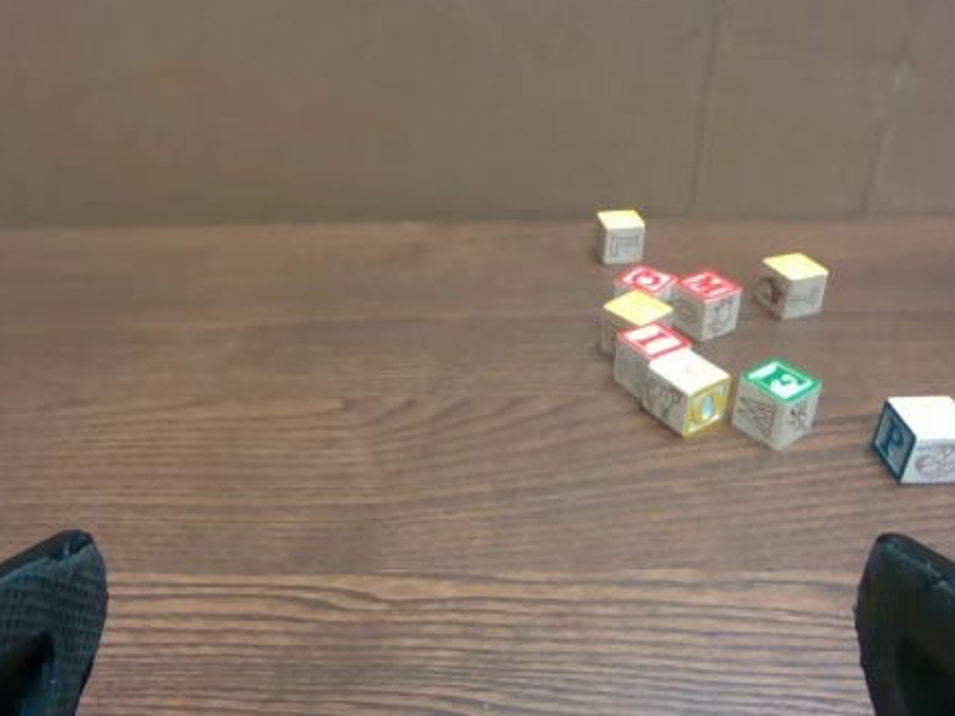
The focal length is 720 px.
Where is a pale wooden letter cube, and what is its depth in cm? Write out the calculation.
Position in the image: (776, 395)
Opposite edges: (757, 439), (794, 365)
Apparent span = sqrt((794 - 757)^2 + (439 - 365)^2) = 83 px
Actual span ≈ 4.2 cm
Distance from the camera = focal length * actual span / apparent span = 720 * 4.2 / 83 = 36.4 cm
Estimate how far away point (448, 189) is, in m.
0.621
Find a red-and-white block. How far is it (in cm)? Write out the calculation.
Position in the image: (703, 293)
Opposite edges: (706, 271), (706, 340)
Apparent span = 340 - 271 = 69 px
Actual span ≈ 4.3 cm
Distance from the camera = focal length * actual span / apparent span = 720 * 4.3 / 69 = 44.9 cm
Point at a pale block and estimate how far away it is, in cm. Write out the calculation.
Position in the image: (925, 431)
Opposite edges: (928, 397), (928, 482)
Apparent span = 482 - 397 = 85 px
Actual span ≈ 3.9 cm
Distance from the camera = focal length * actual span / apparent span = 720 * 3.9 / 85 = 33.0 cm
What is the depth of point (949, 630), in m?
0.072
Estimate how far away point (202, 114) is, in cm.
60.4
